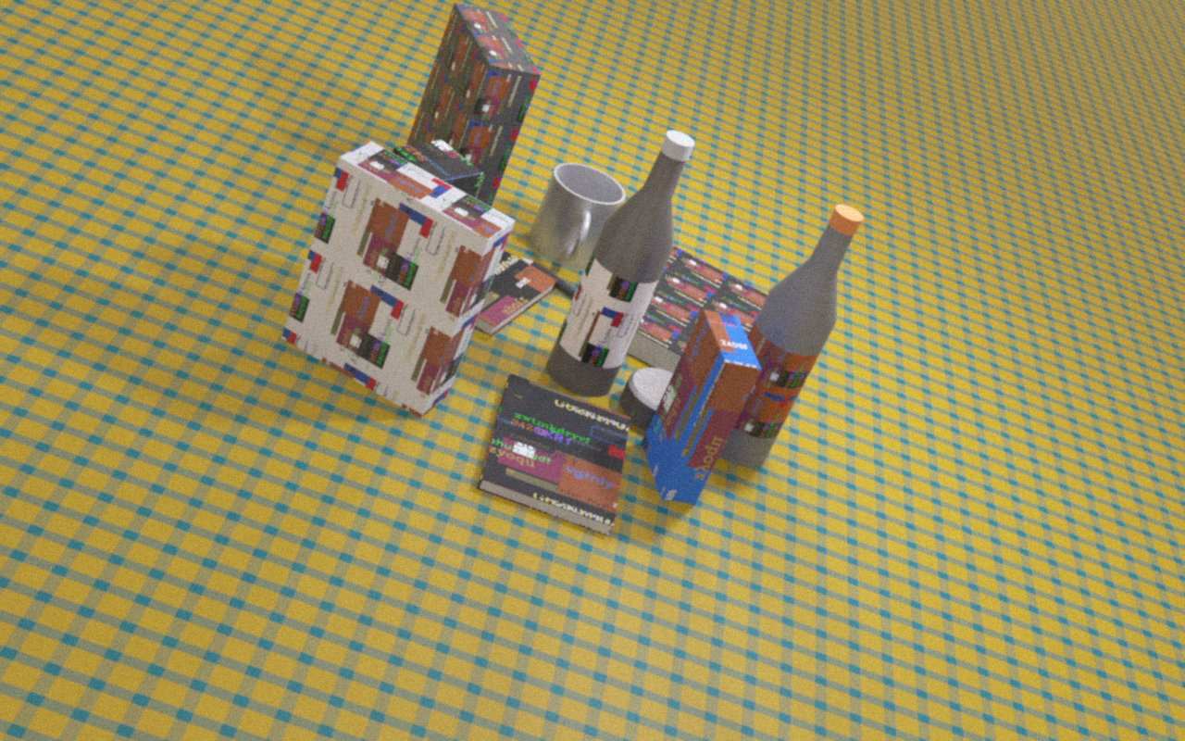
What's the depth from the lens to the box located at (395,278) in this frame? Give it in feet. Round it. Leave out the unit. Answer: 6
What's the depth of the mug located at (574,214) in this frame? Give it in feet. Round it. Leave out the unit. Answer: 7
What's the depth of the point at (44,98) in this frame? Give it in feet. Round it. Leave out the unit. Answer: 7
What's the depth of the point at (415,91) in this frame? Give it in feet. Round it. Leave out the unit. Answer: 8
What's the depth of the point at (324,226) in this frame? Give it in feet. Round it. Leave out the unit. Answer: 6
